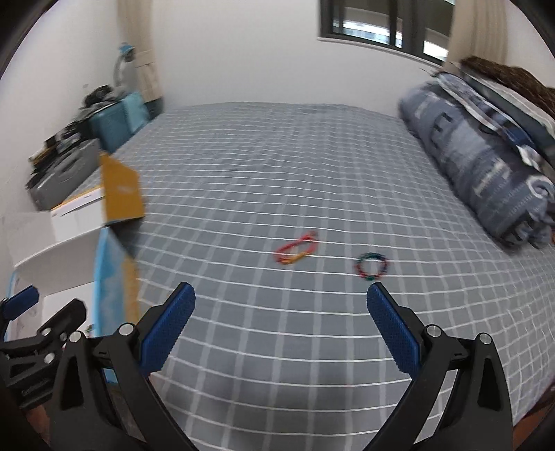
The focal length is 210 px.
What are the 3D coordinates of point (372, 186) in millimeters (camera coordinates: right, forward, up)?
(251, 566, 113)

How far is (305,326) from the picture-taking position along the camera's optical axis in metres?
0.280

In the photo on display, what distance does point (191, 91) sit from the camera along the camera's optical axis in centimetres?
100.8

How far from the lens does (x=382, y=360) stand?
236 millimetres

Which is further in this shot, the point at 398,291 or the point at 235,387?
the point at 398,291

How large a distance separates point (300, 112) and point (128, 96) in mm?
999

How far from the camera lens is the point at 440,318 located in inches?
10.54

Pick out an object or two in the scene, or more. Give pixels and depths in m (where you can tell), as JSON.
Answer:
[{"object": "bedspread", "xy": [278, 180], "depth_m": 0.574}, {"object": "rolled blue patterned duvet", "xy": [486, 166]}, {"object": "red-and-orange cord bracelet", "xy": [295, 252]}, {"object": "multicoloured bead bracelet", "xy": [371, 266]}]

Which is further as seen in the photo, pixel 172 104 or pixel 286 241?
pixel 172 104

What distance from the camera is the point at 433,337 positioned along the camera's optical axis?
57mm

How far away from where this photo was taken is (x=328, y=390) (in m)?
0.212

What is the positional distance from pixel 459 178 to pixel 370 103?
668 millimetres

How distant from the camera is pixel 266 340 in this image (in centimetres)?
26.5

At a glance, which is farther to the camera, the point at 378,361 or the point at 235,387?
the point at 378,361

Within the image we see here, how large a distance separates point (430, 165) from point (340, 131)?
1.340 feet

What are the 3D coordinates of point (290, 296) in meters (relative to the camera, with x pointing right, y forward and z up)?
(0.010, 0.318, -0.108)

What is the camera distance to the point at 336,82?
89.5cm

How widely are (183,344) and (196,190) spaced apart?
40.6 cm
